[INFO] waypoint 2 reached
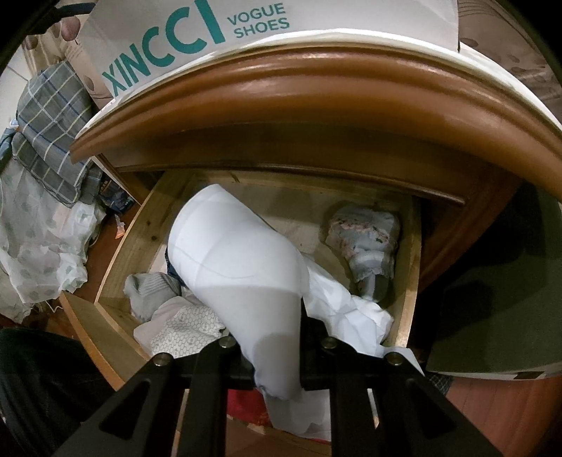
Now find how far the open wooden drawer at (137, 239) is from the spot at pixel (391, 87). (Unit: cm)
34.8 cm
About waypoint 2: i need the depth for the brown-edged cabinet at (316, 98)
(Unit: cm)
5.9 cm
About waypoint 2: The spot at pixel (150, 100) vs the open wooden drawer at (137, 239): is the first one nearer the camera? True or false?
true
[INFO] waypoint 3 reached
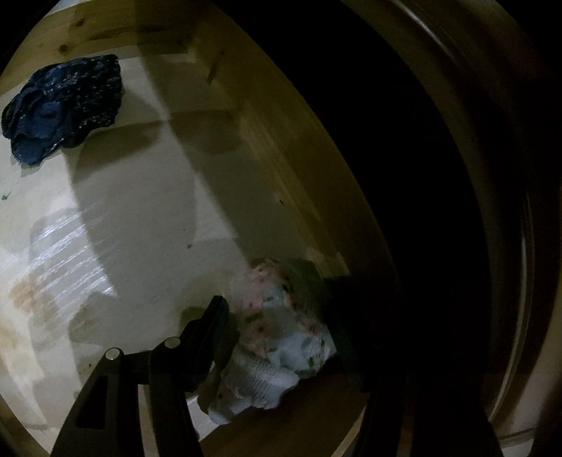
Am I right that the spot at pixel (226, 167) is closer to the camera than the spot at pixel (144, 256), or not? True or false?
false
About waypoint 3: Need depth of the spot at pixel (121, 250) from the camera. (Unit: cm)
9.9 cm
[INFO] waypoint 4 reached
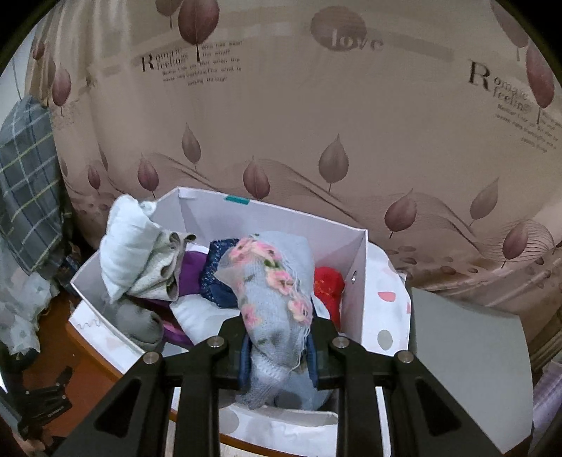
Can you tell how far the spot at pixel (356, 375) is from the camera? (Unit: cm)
5.8 cm
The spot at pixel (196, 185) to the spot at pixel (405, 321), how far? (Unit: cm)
52.2 cm
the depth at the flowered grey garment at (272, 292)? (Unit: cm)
8.9 cm
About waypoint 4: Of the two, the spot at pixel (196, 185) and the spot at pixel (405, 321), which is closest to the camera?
the spot at pixel (405, 321)
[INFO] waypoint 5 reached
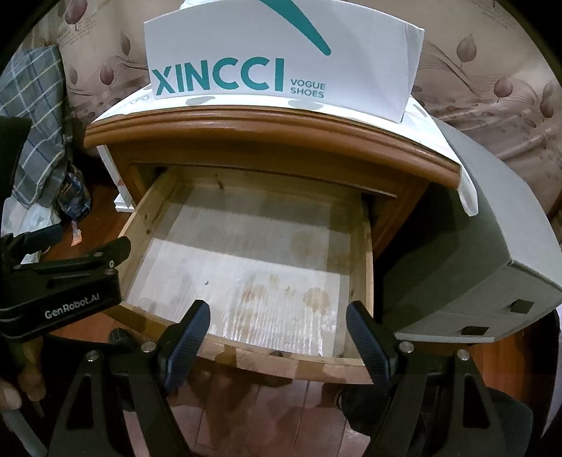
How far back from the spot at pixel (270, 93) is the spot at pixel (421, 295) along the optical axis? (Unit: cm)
12.6 cm
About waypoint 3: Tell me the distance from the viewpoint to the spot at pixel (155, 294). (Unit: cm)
10.6 cm
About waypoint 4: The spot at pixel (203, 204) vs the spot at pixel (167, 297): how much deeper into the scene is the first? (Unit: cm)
13.7 cm
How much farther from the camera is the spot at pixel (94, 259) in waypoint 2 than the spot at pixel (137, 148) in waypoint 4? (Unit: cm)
37.0 cm
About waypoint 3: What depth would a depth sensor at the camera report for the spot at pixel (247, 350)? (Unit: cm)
9.6 cm
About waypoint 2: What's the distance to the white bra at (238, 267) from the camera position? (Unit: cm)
8.7 cm
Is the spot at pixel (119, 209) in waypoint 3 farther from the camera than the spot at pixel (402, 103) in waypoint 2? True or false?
true
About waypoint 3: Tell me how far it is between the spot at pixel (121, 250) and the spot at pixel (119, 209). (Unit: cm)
2.5 cm
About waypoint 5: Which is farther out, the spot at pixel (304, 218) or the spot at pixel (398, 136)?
the spot at pixel (304, 218)
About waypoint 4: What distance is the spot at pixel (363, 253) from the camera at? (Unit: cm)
24.9 cm
